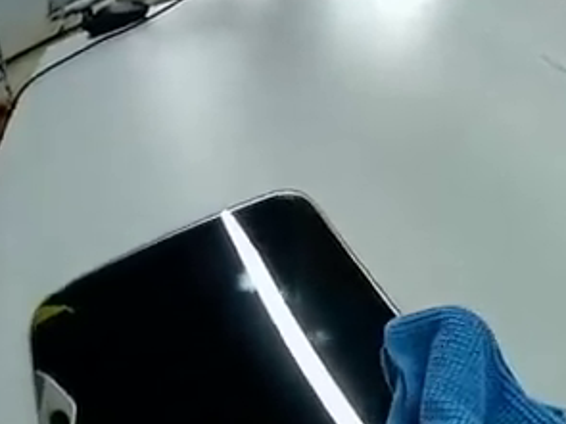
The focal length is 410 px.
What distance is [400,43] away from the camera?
1.254 ft

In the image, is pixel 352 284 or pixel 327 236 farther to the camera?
pixel 327 236

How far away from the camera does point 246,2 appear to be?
1.785ft

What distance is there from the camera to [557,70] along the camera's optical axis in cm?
35.4

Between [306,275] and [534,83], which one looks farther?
[534,83]

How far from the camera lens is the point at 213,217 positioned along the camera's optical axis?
20.3 cm

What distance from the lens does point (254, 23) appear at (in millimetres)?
451

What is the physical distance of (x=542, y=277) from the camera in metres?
0.158

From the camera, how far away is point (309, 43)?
38.5cm

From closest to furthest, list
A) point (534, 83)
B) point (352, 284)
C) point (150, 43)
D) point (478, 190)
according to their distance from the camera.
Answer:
point (352, 284), point (478, 190), point (534, 83), point (150, 43)

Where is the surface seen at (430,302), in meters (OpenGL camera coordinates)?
(0.060, -0.037, -0.156)

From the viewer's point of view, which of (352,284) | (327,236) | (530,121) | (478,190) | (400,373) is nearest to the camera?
(400,373)

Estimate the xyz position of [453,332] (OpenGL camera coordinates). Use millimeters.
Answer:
(50, -36, -108)

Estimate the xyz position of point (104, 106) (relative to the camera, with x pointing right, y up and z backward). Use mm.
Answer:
(-166, 95, -330)

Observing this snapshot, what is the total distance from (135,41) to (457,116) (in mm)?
405

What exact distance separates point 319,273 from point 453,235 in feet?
0.229

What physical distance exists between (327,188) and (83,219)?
5.73 inches

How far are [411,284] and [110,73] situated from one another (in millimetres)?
379

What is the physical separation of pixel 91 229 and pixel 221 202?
8.0 cm

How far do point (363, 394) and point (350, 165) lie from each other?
0.442 ft

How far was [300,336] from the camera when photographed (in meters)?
0.149

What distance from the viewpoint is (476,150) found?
0.234 m

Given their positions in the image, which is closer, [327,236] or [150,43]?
[327,236]
